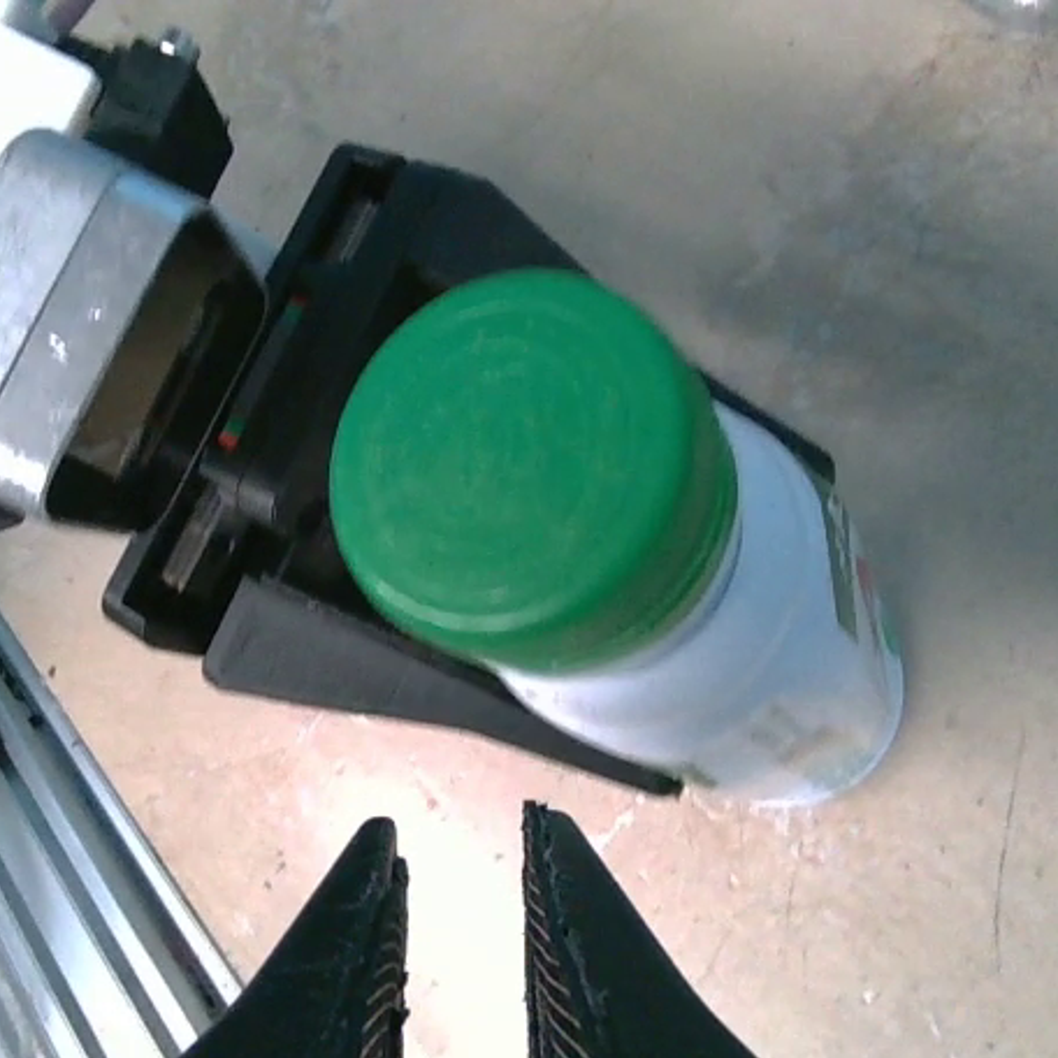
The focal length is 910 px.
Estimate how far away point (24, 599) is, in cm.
42.6
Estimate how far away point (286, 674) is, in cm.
15.1
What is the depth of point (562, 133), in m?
0.348
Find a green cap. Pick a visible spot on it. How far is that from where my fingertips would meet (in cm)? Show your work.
Where the fingertips would meet: at (464, 861), depth ~ 9.6 cm
Green cap: at (534, 488), depth ~ 8.5 cm
Forward = object depth - fingertip depth = 8.5 - 9.6 = -1.1 cm
Right of the fingertips ~ 0.6 cm
Down from the fingertips ~ -3.9 cm
Distance = sqrt(forward**2 + right**2 + down**2) = sqrt((-1.1)**2 + 0.6**2 + (-3.9)**2) = 4.1 cm
